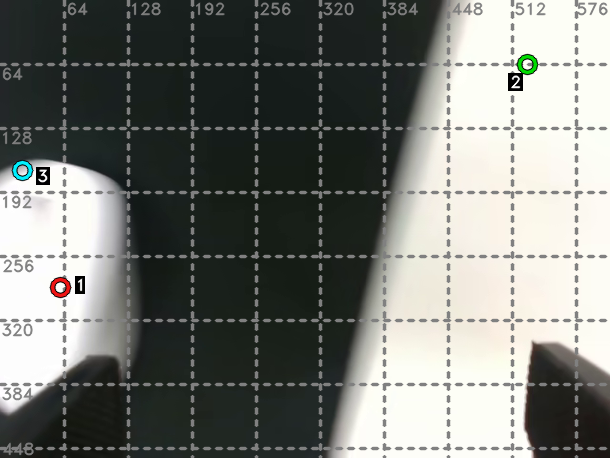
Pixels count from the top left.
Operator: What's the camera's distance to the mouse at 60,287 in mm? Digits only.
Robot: 224
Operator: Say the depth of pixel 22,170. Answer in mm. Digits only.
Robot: 242
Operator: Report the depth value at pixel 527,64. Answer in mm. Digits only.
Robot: 232
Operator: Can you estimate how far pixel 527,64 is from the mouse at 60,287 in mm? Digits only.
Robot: 201
